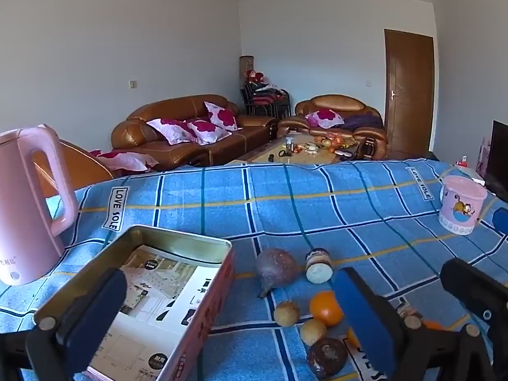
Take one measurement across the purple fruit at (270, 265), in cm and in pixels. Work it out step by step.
Physical size ~ 4.4 cm
Edges: (262, 250), (281, 286)
Size in pixels = sqrt((281 - 262)**2 + (286 - 250)**2) = 41 px
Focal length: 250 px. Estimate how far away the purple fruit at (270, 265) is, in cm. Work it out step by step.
Depth = focal length * physical size / size in pixels = 250 * 4.4 / 41 = 26.8 cm
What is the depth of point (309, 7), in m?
3.192
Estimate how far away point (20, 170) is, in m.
0.253
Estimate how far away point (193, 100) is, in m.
2.979
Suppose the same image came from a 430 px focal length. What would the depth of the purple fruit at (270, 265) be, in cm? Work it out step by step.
Depth = focal length * physical size / size in pixels = 430 * 4.4 / 41 = 46.1 cm
